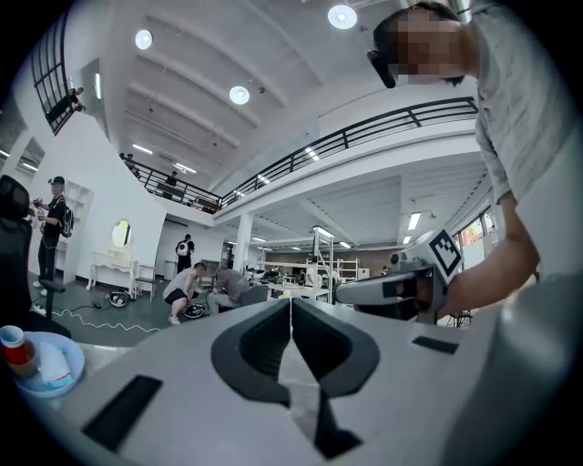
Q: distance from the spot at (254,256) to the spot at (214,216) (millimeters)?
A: From the spot at (254,256) to the spot at (214,216) it is 2818 millimeters.
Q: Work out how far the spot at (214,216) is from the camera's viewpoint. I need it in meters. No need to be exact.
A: Relative to the camera, the spot at (214,216) sits at a depth of 4.90 meters.
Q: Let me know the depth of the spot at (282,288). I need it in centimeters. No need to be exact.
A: From the viewpoint of this photo, the spot at (282,288) is 239 centimeters away.
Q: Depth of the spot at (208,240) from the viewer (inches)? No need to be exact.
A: Looking through the camera, the spot at (208,240) is about 229 inches away.
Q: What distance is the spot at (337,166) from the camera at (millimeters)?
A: Along the camera's viewing axis, the spot at (337,166) is 2028 millimeters out.
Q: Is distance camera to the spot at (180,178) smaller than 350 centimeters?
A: nope
